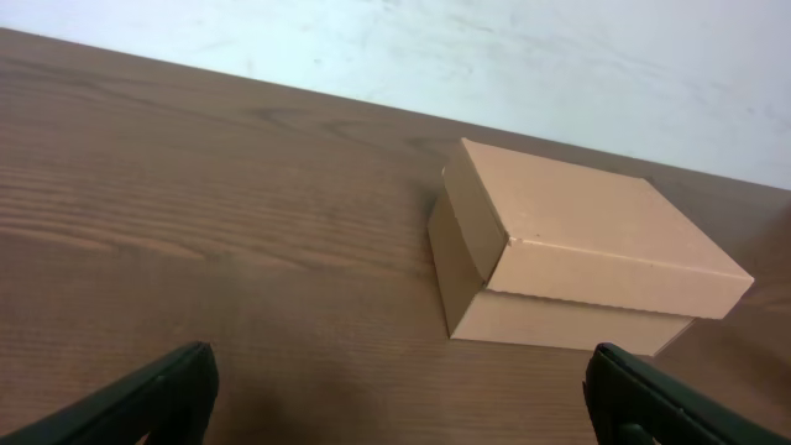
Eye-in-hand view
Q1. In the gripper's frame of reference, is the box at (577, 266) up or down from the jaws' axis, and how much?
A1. 6.6 cm down

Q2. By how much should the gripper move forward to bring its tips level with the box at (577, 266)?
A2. 14.8 cm

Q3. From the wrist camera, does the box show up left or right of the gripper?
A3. Right

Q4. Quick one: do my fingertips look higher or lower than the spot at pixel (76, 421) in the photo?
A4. Higher

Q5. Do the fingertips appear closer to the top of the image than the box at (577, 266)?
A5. No

